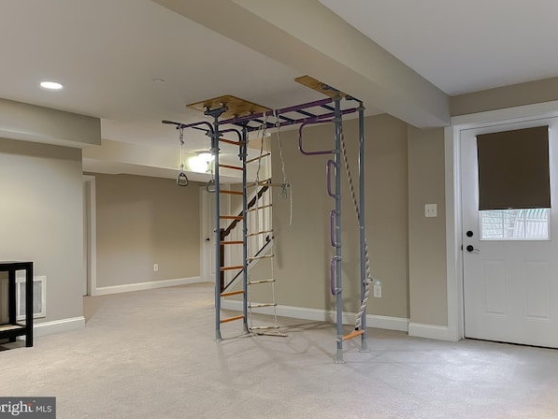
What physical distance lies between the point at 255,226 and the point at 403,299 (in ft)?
9.68

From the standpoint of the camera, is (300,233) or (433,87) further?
(300,233)

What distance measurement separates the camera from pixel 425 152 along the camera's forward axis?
4.37 metres

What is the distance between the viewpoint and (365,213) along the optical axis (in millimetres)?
4953

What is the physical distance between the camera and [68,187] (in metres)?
5.02

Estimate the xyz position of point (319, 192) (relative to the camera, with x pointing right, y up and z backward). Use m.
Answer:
(0.46, 0.20, -5.29)

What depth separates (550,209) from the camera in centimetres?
384

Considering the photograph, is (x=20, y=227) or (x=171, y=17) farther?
(x=20, y=227)

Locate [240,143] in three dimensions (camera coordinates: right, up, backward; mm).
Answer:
(-378, 650, -4562)

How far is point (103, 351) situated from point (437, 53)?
3565 mm

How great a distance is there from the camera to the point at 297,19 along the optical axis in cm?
228

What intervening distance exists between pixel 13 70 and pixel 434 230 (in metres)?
3.73

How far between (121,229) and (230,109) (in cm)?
435

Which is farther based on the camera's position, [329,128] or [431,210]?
[329,128]

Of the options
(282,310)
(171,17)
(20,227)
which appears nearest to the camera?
(171,17)

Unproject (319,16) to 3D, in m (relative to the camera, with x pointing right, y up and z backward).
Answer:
(0.21, 1.03, -2.46)

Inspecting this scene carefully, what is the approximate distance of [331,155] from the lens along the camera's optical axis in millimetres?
5198

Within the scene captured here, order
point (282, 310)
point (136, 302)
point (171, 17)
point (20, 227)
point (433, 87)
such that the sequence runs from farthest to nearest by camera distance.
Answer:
point (136, 302) → point (282, 310) → point (20, 227) → point (433, 87) → point (171, 17)

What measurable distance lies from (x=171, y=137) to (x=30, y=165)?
71.4 inches

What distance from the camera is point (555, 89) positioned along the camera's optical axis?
3677mm

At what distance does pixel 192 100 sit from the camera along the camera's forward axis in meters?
4.29

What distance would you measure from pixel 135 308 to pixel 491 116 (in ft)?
15.8

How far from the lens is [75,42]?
295 centimetres
